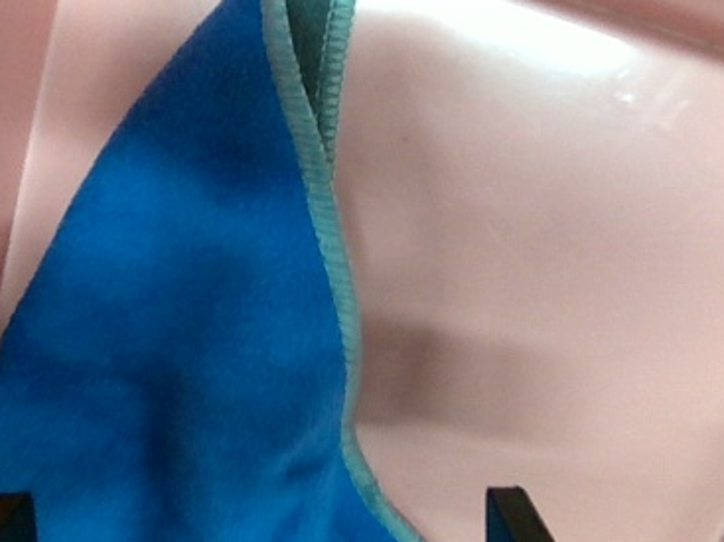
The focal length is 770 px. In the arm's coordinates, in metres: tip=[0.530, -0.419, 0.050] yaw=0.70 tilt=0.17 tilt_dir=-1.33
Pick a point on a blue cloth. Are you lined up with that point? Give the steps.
Blue cloth: pixel (166, 395)
Spot straight below the gripper: (275, 443)
Gap right in the picture ≈ -0.028 m
Gap up in the picture ≈ 0.008 m
Picture right, in the arm's axes = (cos(yaw), sin(yaw)) = (cos(0.70), sin(0.70)) = (0.765, 0.644)
Picture up, in the arm's axes = (-sin(yaw), cos(yaw)) = (-0.644, 0.765)
Move = gap right * picture right + gap up * picture up = -0.028 * (0.765, 0.644) + 0.008 * (-0.644, 0.765) = (-0.027, -0.012) m
Target = tip + move = (0.530, -0.419) + (-0.027, -0.012) = (0.503, -0.431) m
Length of the move = sqrt((-0.027)^2 + (-0.012)^2) = 0.030 m
Lined up (within 0.02 m)? 0.030 >= 0.02, so no
